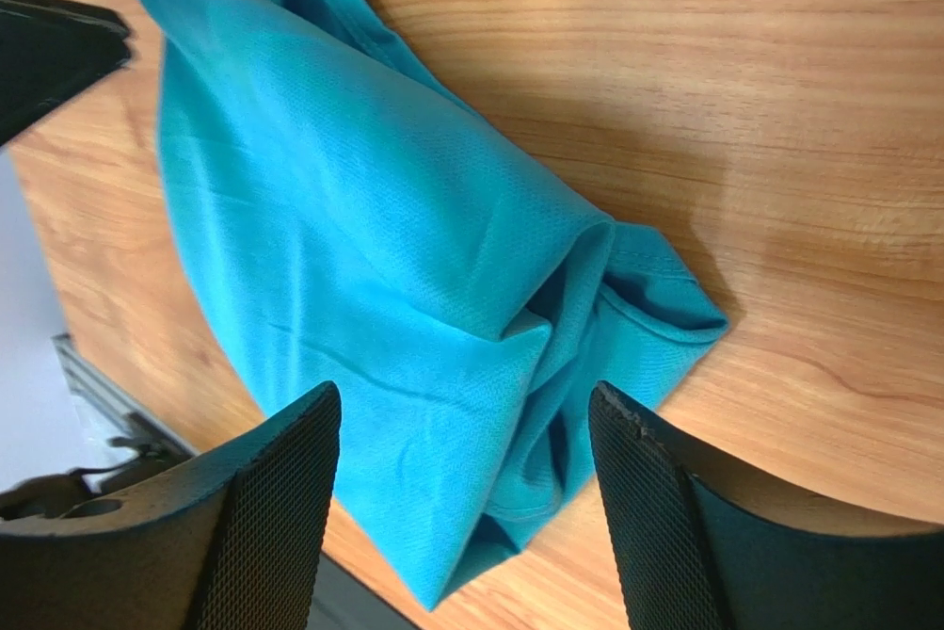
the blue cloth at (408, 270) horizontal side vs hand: left
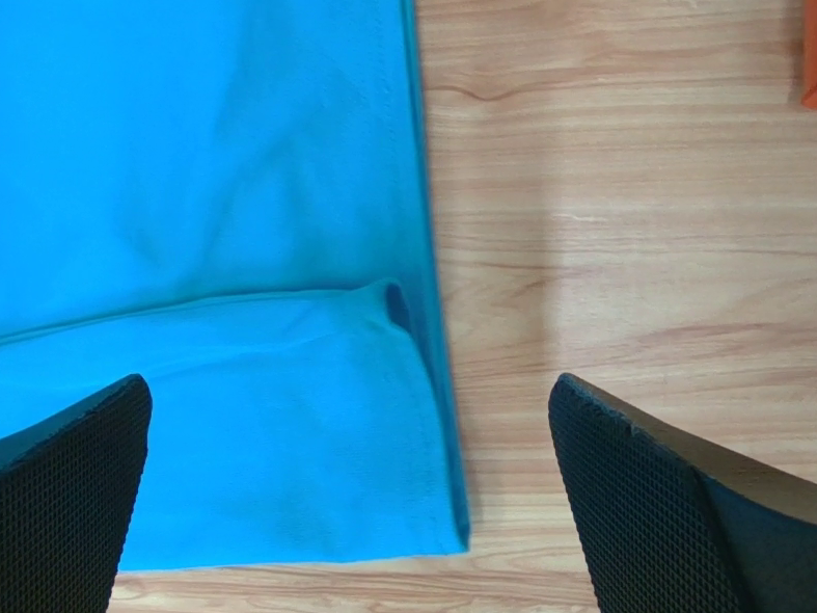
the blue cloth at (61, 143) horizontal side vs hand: left
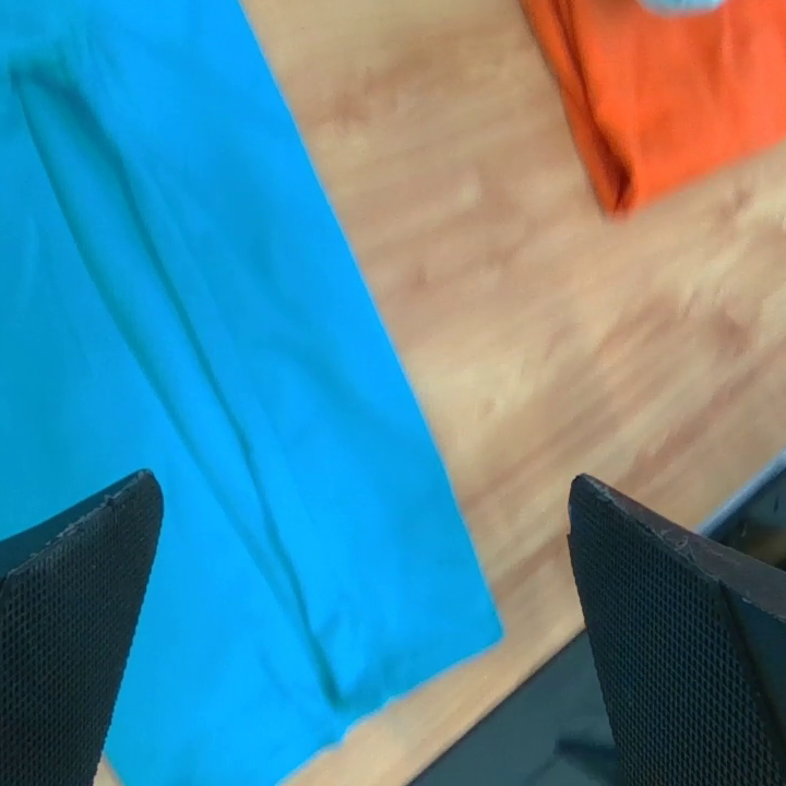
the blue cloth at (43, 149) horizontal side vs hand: left
